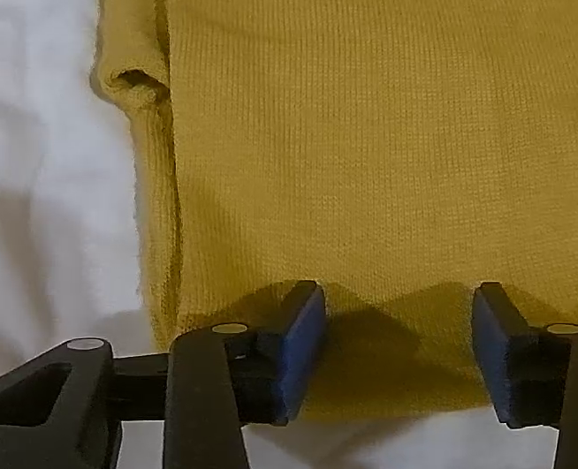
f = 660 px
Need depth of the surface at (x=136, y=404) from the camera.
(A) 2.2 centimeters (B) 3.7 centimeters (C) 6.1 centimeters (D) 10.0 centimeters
(D) 10.0 centimeters

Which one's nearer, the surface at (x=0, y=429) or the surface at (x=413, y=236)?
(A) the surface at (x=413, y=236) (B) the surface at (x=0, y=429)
(B) the surface at (x=0, y=429)

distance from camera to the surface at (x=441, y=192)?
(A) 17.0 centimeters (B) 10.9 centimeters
(A) 17.0 centimeters

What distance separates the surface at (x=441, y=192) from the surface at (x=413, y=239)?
1.6 centimeters

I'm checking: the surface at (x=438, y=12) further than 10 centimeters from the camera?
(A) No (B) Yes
(B) Yes

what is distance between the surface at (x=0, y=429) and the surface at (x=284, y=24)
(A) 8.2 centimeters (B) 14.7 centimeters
(B) 14.7 centimeters

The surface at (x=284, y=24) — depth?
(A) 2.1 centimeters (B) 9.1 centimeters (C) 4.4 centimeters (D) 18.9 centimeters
(D) 18.9 centimeters

